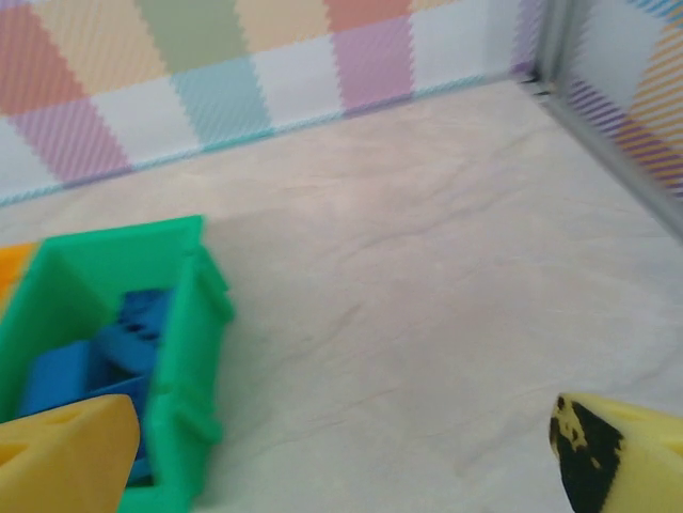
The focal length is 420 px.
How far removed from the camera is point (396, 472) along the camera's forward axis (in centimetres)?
23.6

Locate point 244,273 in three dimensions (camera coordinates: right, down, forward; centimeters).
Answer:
(-7.6, 1.2, 34.9)

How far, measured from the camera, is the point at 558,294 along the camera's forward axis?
292 millimetres

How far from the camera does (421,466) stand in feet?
0.77

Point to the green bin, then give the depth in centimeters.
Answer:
(183, 322), 23.0 centimeters

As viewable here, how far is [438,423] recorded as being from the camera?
0.817ft

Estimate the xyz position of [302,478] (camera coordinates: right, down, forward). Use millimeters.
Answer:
(-20, 127, 241)

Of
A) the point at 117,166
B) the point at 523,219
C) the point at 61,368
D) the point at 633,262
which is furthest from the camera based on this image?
the point at 117,166

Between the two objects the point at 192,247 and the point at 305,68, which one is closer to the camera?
the point at 192,247

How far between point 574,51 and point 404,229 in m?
0.32

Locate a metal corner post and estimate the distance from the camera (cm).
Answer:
(555, 48), 46.8 cm

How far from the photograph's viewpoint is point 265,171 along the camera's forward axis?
0.43m

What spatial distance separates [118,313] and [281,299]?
0.12m

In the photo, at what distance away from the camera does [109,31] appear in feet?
1.29

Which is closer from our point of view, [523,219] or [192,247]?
[192,247]

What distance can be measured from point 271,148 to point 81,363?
294 millimetres

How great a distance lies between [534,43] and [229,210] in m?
0.40

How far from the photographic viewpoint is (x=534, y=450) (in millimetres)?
232

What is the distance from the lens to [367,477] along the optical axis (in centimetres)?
23.6

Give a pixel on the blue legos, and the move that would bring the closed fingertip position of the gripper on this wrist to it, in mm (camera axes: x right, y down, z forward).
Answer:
(97, 354), offset (-151, 25, 168)
